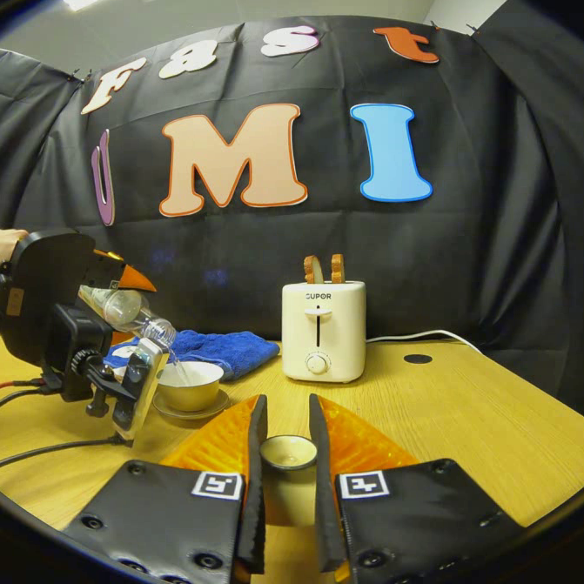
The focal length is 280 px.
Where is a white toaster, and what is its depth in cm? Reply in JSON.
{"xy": [323, 306], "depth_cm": 39.7}
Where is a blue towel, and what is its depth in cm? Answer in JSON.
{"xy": [238, 350], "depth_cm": 46.8}
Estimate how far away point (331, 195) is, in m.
0.605
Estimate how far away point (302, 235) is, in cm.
63.0
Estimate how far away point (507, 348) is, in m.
0.537
